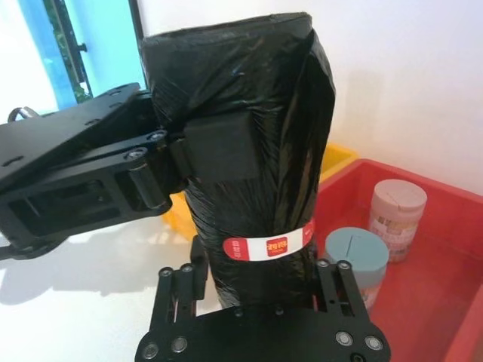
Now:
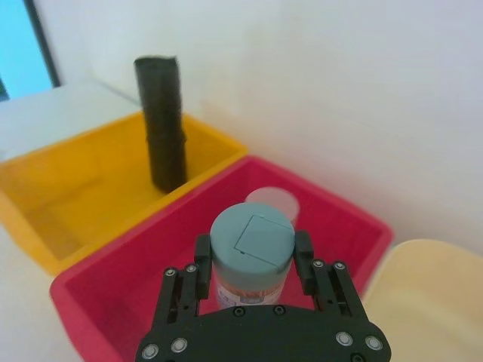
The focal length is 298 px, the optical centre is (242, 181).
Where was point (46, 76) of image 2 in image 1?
hidden
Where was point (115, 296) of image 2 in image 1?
hidden
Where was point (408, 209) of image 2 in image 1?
out of view
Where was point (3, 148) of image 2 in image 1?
hidden
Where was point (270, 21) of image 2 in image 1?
[378, 43]
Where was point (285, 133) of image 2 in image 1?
[391, 140]
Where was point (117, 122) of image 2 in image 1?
hidden
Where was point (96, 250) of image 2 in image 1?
hidden
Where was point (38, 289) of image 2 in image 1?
hidden
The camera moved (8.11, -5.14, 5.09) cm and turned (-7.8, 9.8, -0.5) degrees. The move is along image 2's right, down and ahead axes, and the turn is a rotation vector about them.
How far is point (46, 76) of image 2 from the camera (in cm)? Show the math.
Same point in image 1: hidden, so can't triangulate
Depth ~ 77.7 cm
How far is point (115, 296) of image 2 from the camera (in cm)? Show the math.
Same point in image 1: hidden, so can't triangulate
Depth ~ 26.2 cm
